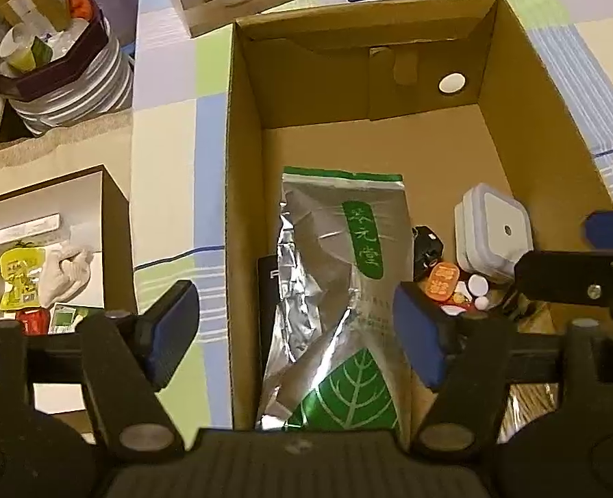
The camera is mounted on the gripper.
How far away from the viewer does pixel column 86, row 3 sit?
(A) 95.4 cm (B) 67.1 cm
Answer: A
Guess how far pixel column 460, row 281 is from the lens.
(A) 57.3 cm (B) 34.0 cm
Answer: B
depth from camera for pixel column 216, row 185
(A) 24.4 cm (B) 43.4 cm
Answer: B
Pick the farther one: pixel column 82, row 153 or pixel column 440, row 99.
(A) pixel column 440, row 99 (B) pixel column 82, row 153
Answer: B
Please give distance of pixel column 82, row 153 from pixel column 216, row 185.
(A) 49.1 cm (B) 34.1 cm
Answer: A
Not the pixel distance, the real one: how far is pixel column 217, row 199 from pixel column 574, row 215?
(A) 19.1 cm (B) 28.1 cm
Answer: B
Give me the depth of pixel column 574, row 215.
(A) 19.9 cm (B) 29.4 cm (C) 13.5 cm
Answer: B
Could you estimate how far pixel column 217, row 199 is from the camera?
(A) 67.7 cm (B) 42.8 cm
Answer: B
